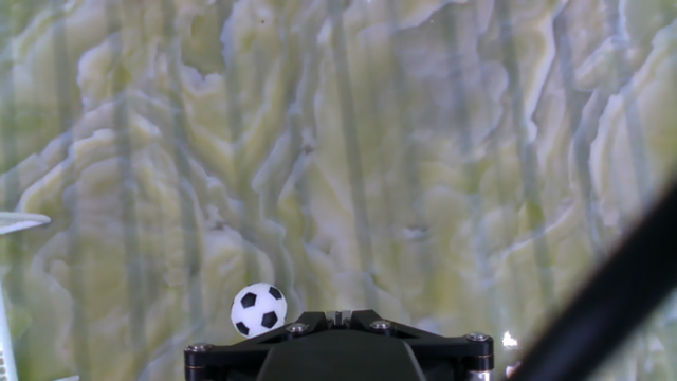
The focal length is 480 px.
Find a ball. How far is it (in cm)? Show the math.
Location: (259, 303)
Endpoints: (230, 317), (284, 299)
Apparent span = √((284 - 230)² + (317 - 299)²) = 57 px
Physical span ≈ 3.5 cm
Depth = focal length · physical span / apparent span = 480 · 3.5 / 57 = 29.5 cm
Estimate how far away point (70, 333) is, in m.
0.325
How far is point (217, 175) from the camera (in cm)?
33.6
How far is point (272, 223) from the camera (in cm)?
33.3
